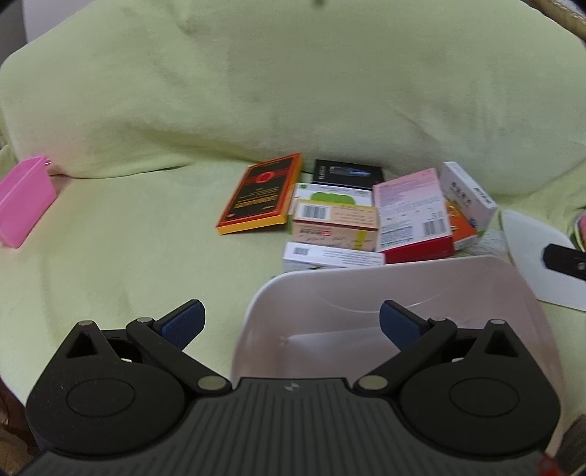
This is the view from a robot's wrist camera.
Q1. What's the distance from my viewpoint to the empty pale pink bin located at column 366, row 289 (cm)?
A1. About 23.8 cm.

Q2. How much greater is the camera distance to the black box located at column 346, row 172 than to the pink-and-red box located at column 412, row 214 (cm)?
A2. About 11.7 cm.

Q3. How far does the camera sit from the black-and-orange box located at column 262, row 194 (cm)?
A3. About 41.7 cm.

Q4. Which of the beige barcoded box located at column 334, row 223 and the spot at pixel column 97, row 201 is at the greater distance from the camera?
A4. The spot at pixel column 97, row 201.

